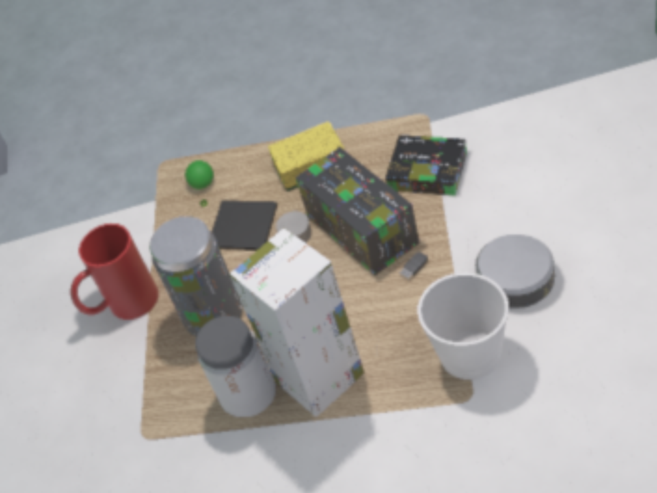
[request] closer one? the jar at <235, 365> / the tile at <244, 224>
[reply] the jar
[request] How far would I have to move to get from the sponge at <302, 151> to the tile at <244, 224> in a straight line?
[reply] 0.12 meters
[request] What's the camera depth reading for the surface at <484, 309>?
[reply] 1.20 meters
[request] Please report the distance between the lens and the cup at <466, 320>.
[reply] 1.22 meters
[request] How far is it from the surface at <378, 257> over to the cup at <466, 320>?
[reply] 0.13 meters
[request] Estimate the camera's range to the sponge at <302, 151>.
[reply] 1.40 meters
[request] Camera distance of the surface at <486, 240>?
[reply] 1.31 meters
